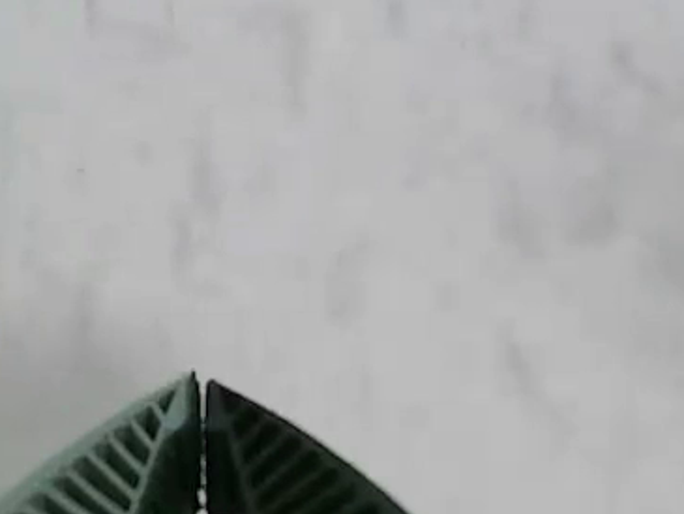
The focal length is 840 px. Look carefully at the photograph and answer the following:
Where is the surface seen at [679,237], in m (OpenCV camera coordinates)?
(0.064, -0.004, 0.170)

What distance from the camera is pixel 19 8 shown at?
0.634ft

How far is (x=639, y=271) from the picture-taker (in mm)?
169

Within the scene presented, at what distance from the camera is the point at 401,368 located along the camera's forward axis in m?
0.167

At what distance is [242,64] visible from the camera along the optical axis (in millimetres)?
185

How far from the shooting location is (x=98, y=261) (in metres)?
0.177

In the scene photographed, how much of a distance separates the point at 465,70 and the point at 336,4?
0.105 ft

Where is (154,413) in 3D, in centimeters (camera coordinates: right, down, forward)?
(-2.6, 2.2, 11.5)

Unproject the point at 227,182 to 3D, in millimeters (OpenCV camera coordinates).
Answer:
(-24, -16, 179)

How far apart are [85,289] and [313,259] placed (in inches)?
1.94

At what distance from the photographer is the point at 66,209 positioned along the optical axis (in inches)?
7.11

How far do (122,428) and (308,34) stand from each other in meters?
0.106

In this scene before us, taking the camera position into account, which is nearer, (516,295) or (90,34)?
(516,295)

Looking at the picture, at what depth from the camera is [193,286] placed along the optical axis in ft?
0.572

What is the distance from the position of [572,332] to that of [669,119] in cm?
4.7

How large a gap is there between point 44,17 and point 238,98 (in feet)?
0.172

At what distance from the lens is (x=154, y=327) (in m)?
0.173

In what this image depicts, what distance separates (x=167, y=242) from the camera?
6.96 inches

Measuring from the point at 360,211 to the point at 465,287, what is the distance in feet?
0.085
